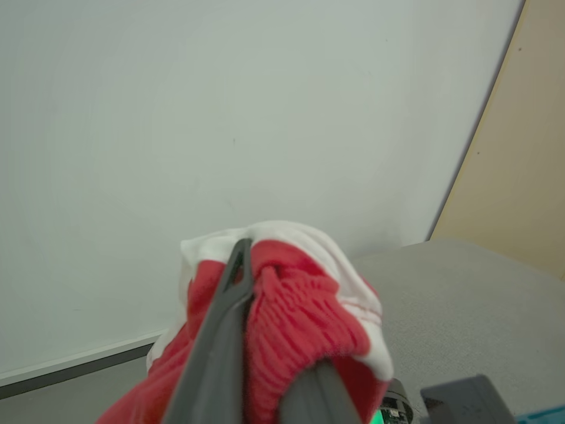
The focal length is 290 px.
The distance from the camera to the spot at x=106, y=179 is 0.528 m.
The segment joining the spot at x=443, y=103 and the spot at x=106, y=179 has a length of 1.300 m.
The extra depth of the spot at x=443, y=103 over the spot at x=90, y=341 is 0.651 m.
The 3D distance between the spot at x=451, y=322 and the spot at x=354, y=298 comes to 0.628 m.
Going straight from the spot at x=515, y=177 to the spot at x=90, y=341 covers 1.709 m.
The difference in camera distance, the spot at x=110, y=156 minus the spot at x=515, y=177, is -0.828 m.
